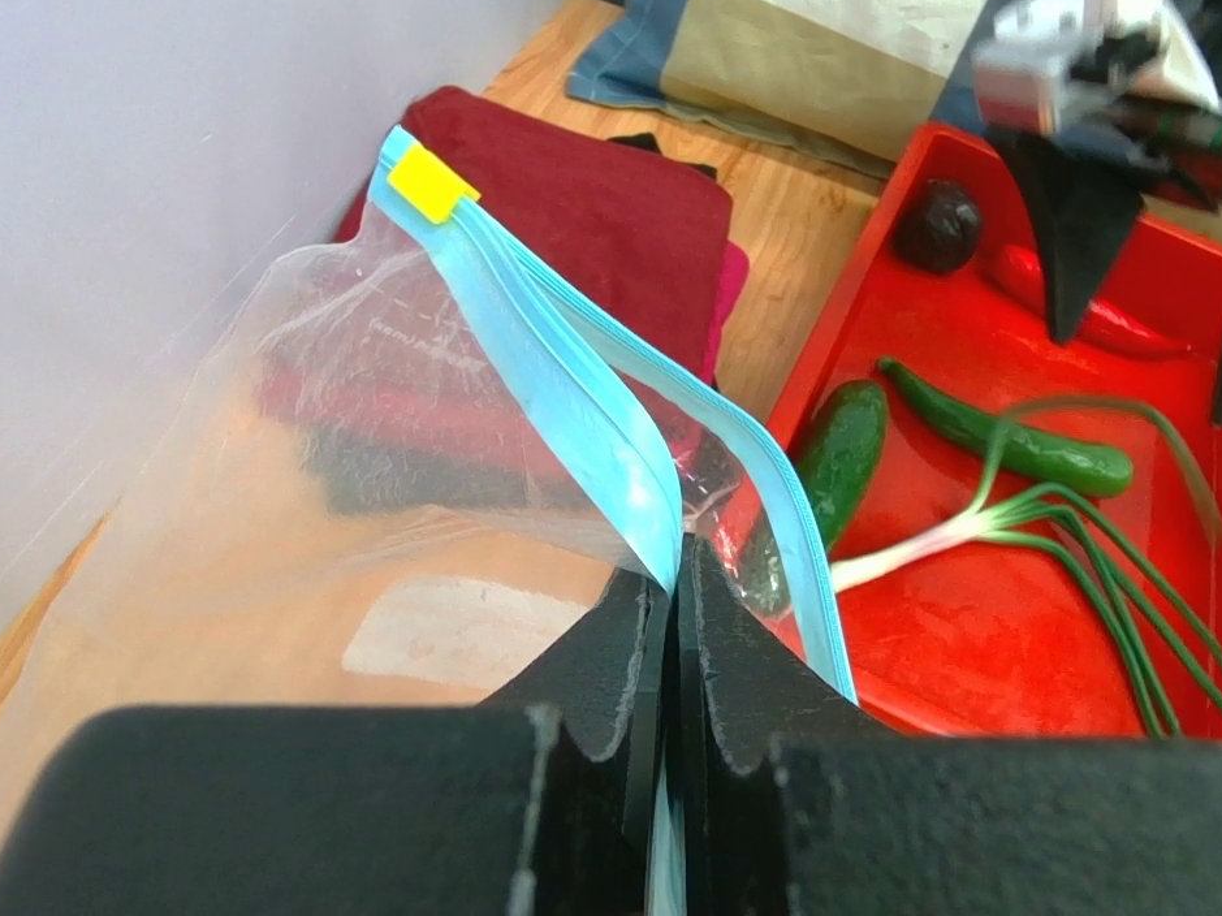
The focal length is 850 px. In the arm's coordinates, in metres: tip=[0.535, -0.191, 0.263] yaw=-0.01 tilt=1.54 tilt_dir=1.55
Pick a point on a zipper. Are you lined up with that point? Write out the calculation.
Zipper: pixel (561, 380)
Going straight down, the gripper lands at: (587, 871)
Gap right in the image ≈ -0.021 m
Gap up in the image ≈ 0.010 m
Image right, in the arm's axes = (cos(yaw), sin(yaw)) = (cos(-0.01), sin(-0.01)) = (1.000, -0.010)
Image up, in the arm's axes = (-sin(yaw), cos(yaw)) = (0.010, 1.000)
Move = gap right × image right + gap up × image up = -0.021 × (1.000, -0.010) + 0.010 × (0.010, 1.000) = (-0.021, 0.010) m
Target = tip + move = (0.535, -0.191) + (-0.021, 0.010) = (0.514, -0.181) m
Length of the move = √((-0.021)² + 0.010²) = 0.023 m
Lined up (within 0.02 m)? 0.023 ≥ 0.02, so no
